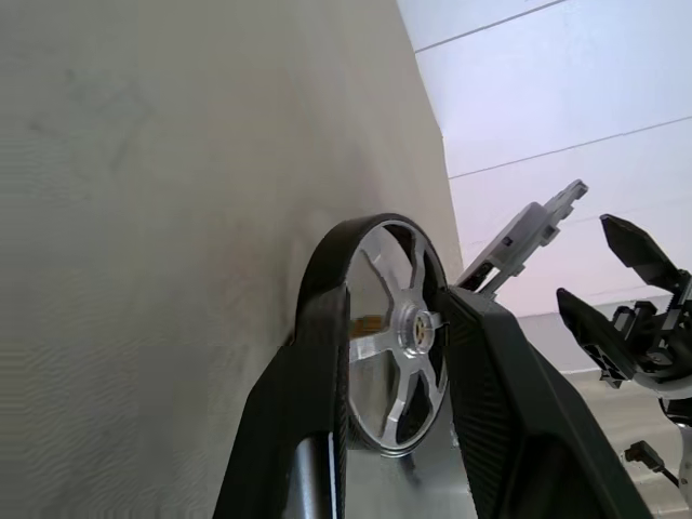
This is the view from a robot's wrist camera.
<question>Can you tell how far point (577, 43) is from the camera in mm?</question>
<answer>629 mm.</answer>
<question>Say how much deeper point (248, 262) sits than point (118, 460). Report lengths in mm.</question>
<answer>48 mm.</answer>
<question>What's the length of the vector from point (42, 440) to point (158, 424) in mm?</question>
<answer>22 mm.</answer>
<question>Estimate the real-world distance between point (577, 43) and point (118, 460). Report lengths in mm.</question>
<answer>767 mm.</answer>
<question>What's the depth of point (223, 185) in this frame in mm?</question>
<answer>117 mm.</answer>
